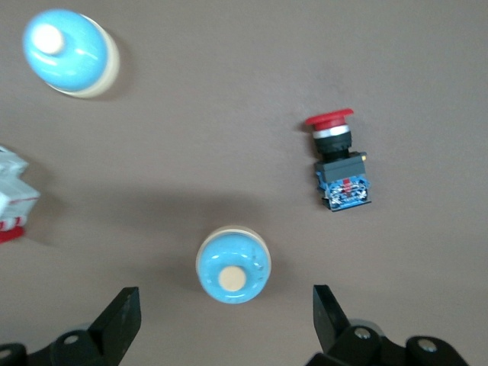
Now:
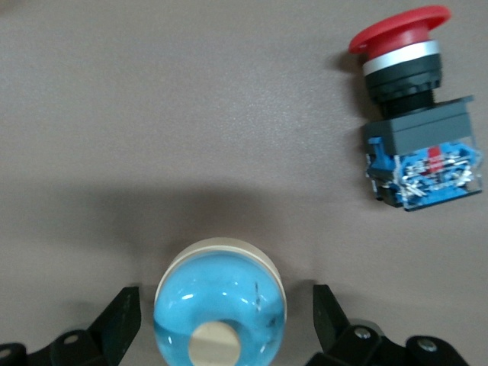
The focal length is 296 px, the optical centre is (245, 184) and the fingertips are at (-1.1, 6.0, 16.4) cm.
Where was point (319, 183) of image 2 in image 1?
[289, 194]
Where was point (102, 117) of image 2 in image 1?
[164, 154]
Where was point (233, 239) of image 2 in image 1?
[241, 226]
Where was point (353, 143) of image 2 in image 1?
[309, 172]
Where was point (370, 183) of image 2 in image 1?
[318, 195]
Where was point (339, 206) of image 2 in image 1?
[301, 207]
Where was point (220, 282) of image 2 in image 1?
[233, 248]
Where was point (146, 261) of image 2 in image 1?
[189, 238]
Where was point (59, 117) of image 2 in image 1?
[135, 151]
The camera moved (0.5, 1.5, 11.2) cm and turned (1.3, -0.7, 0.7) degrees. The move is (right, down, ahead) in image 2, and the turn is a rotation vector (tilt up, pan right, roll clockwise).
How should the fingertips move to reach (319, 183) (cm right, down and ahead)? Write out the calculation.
Match in image 1: (289, 194)
Lens distortion: small
Without the rotation = (289, 194) rotated by (-1.3, 0.7, -0.7) degrees = (293, 200)
Disparity in x = 293 − 319 = -26 px
Pixels from centre = 293 − 245 = 48 px
Depth = (focal length × move right − pixels from centre × move ahead) / disparity = (296 × 0.5 − 48 × 11.2) / (-26) = (148 − 537.6) / (-26) = -389.6 / (-26) = 15.0 cm
Right of the camera = (x − centre x) × depth / focal length = (319 − 245) × 15.0 / 296 = 3.8 cm
Down from the camera = (y − centre y) × depth / focal length = (183 − 184) × 15.0 / 296 = -0.1 cm
Offset = (right, down, depth) − fingertips = (3.8, -0.1, 15.0) − (-1.1, 6.0, 16.4) = (4.9, -6.1, -1.4) cm
Between the fingers? no
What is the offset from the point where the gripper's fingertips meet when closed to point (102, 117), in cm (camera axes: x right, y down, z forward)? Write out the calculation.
Match in image 1: (164, 154)
Lens distortion: small
Without the rotation = (164, 154) rotated by (-1.3, 0.7, -0.7) degrees = (168, 162)
Disparity in x = 168 − 102 = 66 px
Pixels from centre = 168 − 245 = -77 px
Depth = (focal length × move right − pixels from centre × move ahead) / disparity = (296 × 0.5 − (-77) × 11.2) / 66 = (148 − (-862.4)) / 66 = 1010.4 / 66 = 15.3 cm
Right of the camera = (x − centre x) × depth / focal length = (102 − 245) × 15.3 / 296 = -7.4 cm
Down from the camera = (y − centre y) × depth / focal length = (117 − 184) × 15.3 / 296 = -3.5 cm
Offset = (right, down, depth) − fingertips = (-7.4, -3.5, 15.3) − (-1.1, 6.0, 16.4) = (-6.3, -9.5, -1.1) cm
Between the fingers? no
